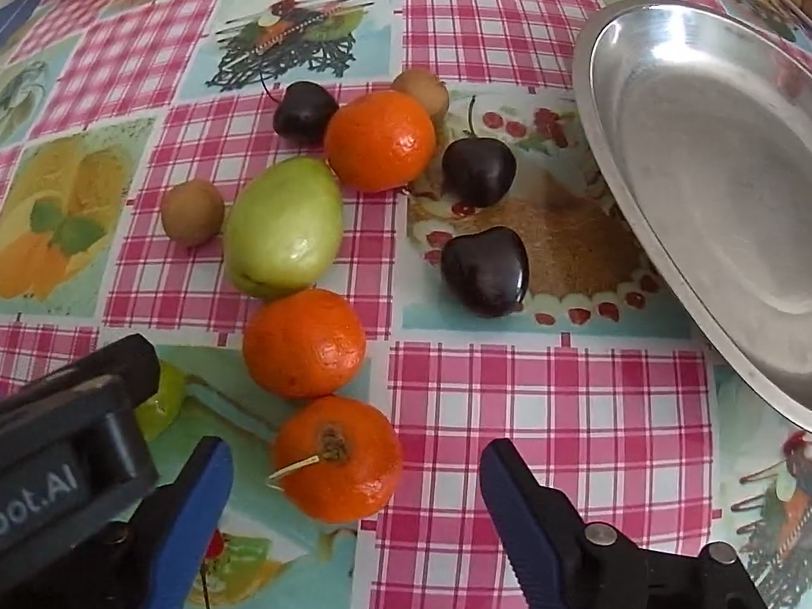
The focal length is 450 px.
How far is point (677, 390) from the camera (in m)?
0.132
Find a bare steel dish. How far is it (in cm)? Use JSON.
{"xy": [679, 106], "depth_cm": 16.6}
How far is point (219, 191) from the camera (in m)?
0.185
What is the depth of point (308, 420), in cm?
12.1
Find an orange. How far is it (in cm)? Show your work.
Position in the image: (304, 344)
Edges: (247, 367), (362, 325)
Span in the image = √((362 − 247)² + (367 − 325)²) = 122 px
True span ≈ 3.7 cm
Depth = focal length × true span / span in the image = 450 × 3.7 / 122 = 13.6 cm
